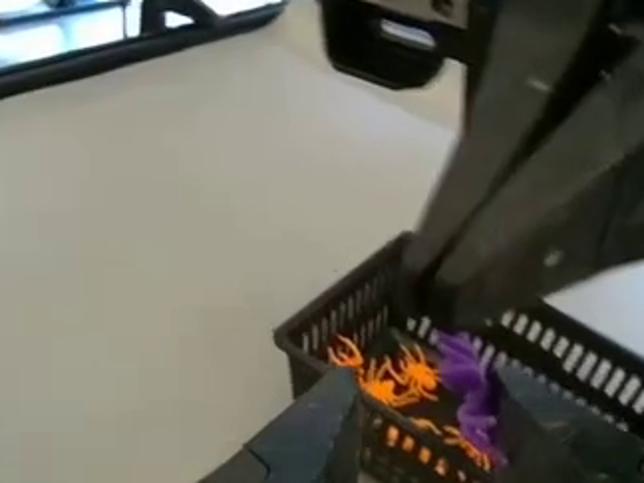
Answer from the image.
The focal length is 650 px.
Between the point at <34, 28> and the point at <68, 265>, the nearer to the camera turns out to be the point at <68, 265>.
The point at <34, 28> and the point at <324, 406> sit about 124.2 inches from each other.
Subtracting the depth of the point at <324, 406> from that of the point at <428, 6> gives 3.1 inches.
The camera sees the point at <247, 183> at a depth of 16.9 inches.
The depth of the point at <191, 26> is 23.9 inches.
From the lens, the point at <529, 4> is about 4.7 inches away.
